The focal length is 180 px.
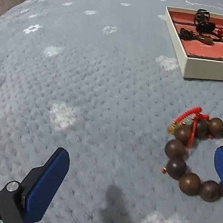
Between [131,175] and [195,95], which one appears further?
[195,95]

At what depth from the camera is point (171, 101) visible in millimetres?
213

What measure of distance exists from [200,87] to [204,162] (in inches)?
4.46

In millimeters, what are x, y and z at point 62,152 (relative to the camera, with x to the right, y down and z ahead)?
(-32, 27, 112)

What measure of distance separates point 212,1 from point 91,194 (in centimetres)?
83.0

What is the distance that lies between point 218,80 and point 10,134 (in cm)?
29.3

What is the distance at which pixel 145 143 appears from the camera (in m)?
0.18

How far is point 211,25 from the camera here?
1.048 feet

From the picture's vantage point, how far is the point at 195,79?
239 mm

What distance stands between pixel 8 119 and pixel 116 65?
0.17 m

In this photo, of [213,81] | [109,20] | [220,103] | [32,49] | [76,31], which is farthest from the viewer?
[109,20]

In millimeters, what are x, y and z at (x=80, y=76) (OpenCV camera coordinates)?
(-45, -48, 250)

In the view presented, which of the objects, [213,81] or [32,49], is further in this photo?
[32,49]

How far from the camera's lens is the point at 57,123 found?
0.20 m

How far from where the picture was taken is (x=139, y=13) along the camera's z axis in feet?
1.40

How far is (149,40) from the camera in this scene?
1.030ft

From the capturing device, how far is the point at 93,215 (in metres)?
0.13

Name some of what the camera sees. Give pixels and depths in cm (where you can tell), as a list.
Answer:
- grey flower-pattern bedspread (53, 74): 25.6 cm
- brown wooden bead bracelet (202, 161)
